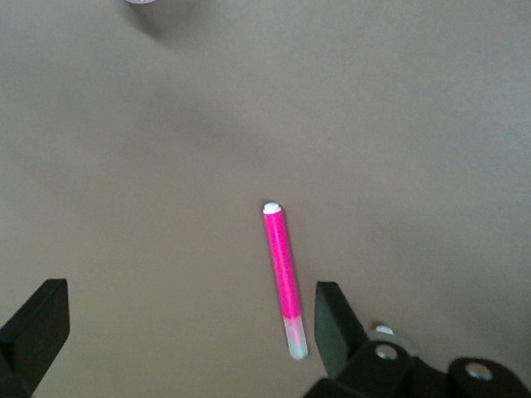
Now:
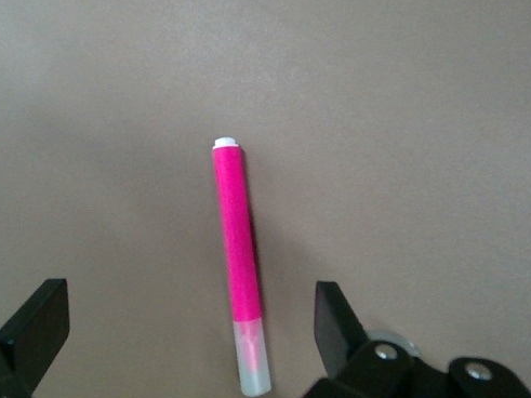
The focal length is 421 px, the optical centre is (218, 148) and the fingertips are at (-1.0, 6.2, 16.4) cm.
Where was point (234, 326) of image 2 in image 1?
[284, 319]
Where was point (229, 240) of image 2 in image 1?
[278, 272]
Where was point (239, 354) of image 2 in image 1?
[288, 335]
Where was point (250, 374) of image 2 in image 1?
[295, 346]
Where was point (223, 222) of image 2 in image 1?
[272, 259]
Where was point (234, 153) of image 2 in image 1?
[278, 215]
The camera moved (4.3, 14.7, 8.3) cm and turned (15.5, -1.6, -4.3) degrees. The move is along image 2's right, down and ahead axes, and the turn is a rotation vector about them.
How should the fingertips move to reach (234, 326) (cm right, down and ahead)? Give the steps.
Match in image 1: (284, 319)
Lens distortion: small
Corrected for the turn = (284, 319) rotated by (-15.5, 1.6, 4.3) degrees = (288, 480)
Parallax in y = 480 - 326 = 154 px
Pixels from centre = 480 - 148 = 332 px
Depth = (focal length × move down - pixels from centre × move ahead) / parallax = (421 × 14.7 - 332 × 8.3) / 154 = (6188.7 - 2755.6) / 154 = 3433.1 / 154 = 22.3 cm
Right of the camera = (x - centre x) × depth / focal length = (234 - 218) × 22.3 / 421 = 0.8 cm
Down from the camera = (y - centre y) × depth / focal length = (326 - 148) × 22.3 / 421 = 9.4 cm
Offset = (right, down, depth) - fingertips = (0.8, 9.4, 22.3) - (-1.0, 6.2, 16.4) = (1.8, 3.2, 5.9) cm
Is that point where the fingertips would close? no
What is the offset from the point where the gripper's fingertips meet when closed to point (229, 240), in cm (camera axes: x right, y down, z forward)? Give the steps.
Match in image 1: (278, 272)
Lens distortion: small
Corrected for the turn = (278, 272) rotated by (-15.5, 1.6, 4.3) degrees = (283, 417)
Parallax in y = 417 - 240 = 177 px
Pixels from centre = 417 - 148 = 269 px
Depth = (focal length × move down - pixels from centre × move ahead) / parallax = (421 × 14.7 - 269 × 8.3) / 177 = (6188.7 - 2232.7) / 177 = 3956 / 177 = 22.4 cm
Right of the camera = (x - centre x) × depth / focal length = (229 - 218) × 22.4 / 421 = 0.6 cm
Down from the camera = (y - centre y) × depth / focal length = (240 - 148) × 22.4 / 421 = 4.9 cm
Offset = (right, down, depth) - fingertips = (0.6, 4.9, 22.4) - (-1.0, 6.2, 16.4) = (1.6, -1.3, 6.0) cm
Is that point where the fingertips would close? no
